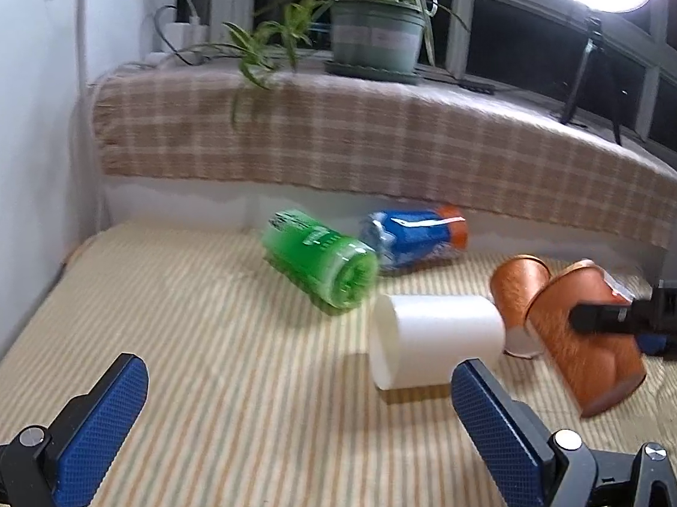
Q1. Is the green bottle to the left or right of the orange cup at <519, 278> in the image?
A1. Left

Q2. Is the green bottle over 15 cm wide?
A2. Nope

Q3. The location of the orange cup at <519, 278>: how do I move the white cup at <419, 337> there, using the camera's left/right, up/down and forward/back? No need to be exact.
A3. 14 cm to the right, 3 cm up, 8 cm forward

